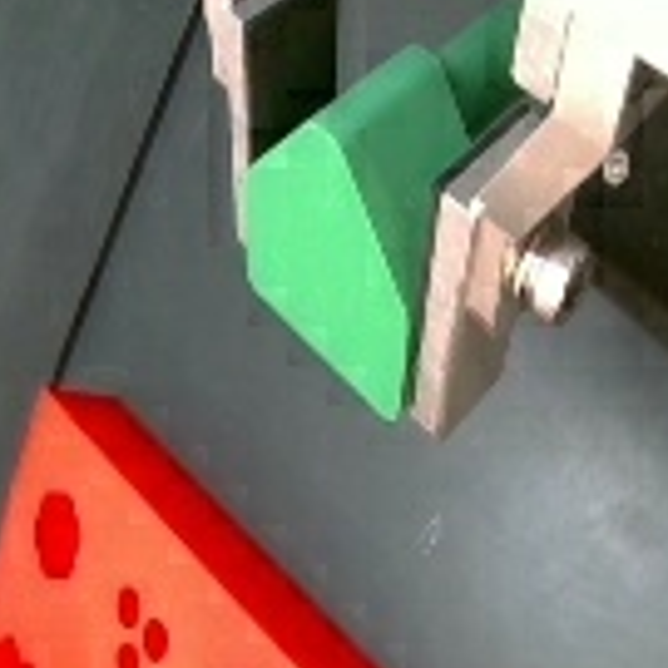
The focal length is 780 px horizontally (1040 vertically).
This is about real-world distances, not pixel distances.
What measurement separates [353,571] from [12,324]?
9.26 inches

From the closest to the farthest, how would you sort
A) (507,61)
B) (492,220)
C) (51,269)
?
(492,220) < (507,61) < (51,269)

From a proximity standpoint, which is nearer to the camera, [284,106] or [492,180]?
[492,180]

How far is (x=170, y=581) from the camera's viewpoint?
0.342m

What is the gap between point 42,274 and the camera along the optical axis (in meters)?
0.444

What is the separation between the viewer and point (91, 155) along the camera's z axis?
432 millimetres

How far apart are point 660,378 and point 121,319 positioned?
0.938ft

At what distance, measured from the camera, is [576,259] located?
4.41 inches

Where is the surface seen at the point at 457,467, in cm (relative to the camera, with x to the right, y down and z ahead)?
(5.3, 4.3, 33.1)

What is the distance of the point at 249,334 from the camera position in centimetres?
39.4

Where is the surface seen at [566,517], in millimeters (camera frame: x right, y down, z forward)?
(92, 55, 305)

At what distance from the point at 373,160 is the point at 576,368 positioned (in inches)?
7.87

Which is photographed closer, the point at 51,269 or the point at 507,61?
the point at 507,61

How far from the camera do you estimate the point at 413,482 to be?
1.116 feet

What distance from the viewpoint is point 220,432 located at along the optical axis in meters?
0.398

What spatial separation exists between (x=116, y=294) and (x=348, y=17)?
175mm

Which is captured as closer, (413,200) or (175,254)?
(413,200)

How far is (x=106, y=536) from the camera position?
365mm

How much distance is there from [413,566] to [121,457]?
150 millimetres

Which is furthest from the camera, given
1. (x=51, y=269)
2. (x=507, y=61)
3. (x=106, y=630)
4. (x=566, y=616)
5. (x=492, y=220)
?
(x=51, y=269)

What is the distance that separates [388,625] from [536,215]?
253 mm

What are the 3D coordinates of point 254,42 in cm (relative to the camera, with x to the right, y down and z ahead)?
(-1.4, -3.9, 14.3)

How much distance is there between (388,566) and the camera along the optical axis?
0.343m
